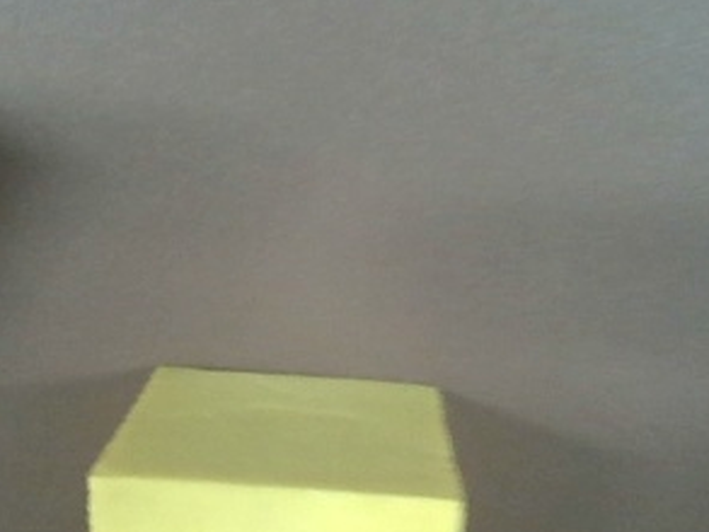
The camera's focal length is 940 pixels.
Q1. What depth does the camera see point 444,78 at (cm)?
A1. It's 19.8 centimetres away.

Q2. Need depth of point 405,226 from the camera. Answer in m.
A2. Depth: 0.205 metres.

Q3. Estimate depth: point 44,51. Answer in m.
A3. Approximately 0.197 metres.

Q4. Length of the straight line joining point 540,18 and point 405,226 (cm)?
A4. Looks like 4.9 centimetres.

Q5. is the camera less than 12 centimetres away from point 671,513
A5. no

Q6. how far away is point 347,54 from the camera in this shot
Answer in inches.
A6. Depth: 7.8 inches.

